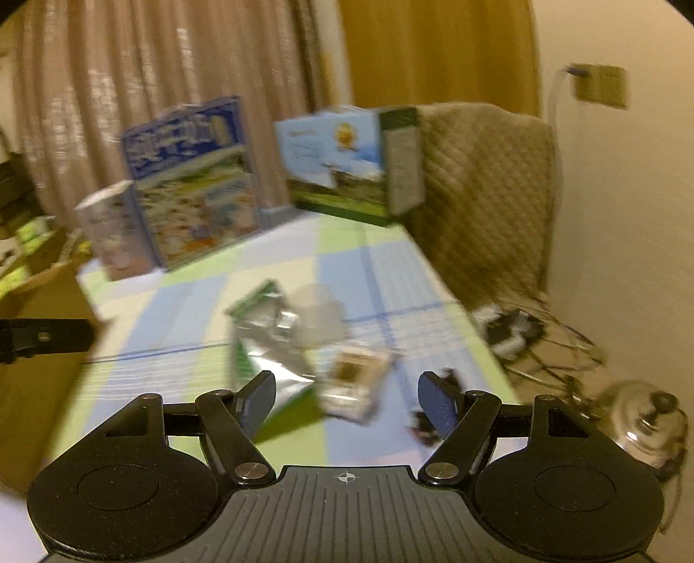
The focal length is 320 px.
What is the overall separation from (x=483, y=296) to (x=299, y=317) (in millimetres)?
612

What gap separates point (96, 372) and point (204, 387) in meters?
0.206

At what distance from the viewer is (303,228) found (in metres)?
0.611

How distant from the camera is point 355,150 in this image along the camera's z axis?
506mm

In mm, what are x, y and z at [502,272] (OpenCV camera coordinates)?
(424, -77, 810)

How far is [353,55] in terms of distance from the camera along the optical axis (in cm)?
55.7

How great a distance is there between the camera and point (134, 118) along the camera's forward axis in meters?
1.176

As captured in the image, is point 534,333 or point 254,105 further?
point 254,105

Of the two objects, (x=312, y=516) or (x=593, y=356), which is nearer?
(x=312, y=516)

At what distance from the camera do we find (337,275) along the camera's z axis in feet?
1.504

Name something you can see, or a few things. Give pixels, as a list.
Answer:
- small see-through pack [354,383]

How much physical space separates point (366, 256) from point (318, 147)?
0.247 meters

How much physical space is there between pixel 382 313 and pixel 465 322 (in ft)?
0.317

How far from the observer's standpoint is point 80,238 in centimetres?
102.4

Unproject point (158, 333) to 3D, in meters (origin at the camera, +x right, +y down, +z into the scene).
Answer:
(-0.267, 0.047, 0.408)

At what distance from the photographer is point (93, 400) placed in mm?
307

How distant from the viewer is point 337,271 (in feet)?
1.523
